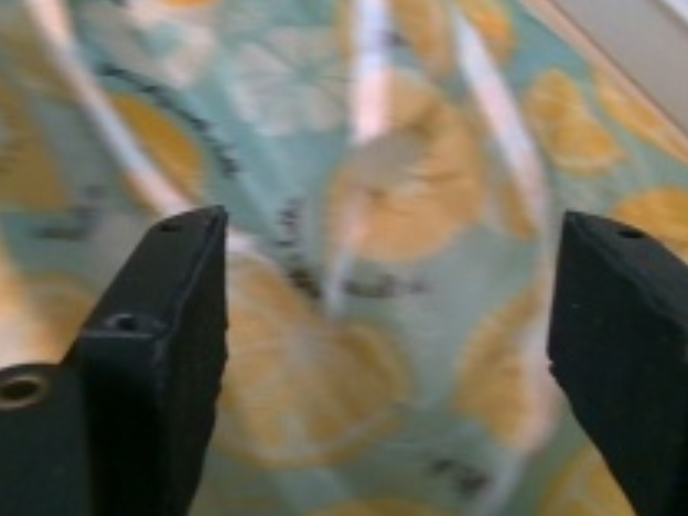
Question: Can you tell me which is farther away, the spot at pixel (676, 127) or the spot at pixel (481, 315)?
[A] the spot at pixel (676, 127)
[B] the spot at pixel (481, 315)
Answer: A

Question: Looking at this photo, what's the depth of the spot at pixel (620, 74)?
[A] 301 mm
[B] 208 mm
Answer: B

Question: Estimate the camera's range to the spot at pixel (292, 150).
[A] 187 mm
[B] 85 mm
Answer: A

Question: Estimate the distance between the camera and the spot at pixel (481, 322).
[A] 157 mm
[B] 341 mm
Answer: A

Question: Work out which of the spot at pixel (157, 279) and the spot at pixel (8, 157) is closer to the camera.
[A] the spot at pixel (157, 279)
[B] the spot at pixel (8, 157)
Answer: A

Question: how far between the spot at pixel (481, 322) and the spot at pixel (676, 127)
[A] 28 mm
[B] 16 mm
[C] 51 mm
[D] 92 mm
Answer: D

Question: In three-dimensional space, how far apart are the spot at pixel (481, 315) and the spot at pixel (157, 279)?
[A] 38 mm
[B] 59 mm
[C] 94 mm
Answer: C

